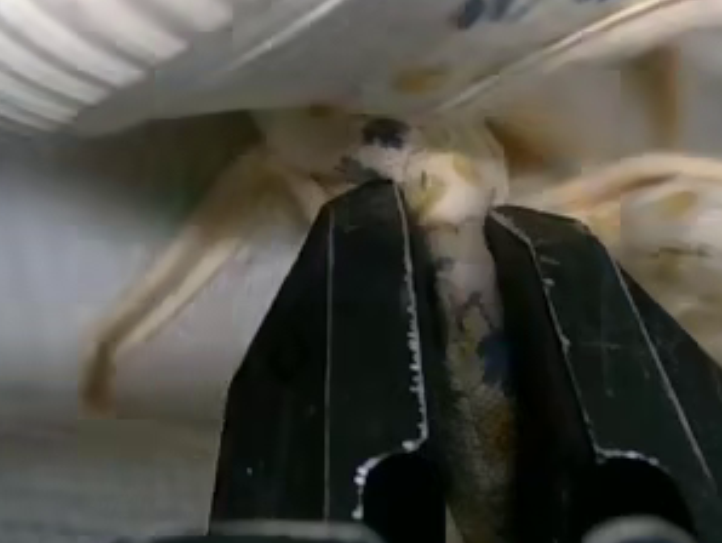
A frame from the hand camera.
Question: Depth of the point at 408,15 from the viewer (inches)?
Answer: 2.9 in

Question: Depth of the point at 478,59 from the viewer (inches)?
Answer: 3.4 in

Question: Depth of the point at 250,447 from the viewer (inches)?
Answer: 2.6 in

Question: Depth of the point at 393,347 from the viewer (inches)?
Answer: 2.8 in

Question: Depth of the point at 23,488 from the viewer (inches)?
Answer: 4.0 in

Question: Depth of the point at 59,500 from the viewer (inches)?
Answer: 4.1 in

